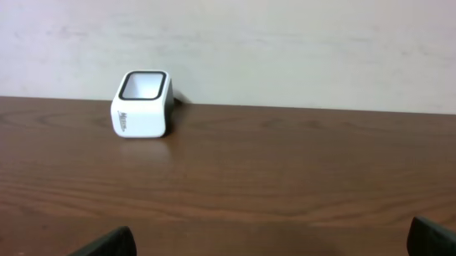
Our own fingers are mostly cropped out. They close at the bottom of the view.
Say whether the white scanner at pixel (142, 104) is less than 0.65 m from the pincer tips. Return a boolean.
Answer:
true
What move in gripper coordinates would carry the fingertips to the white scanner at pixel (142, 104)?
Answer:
0.205 m to the left, 0.051 m down, 0.365 m forward
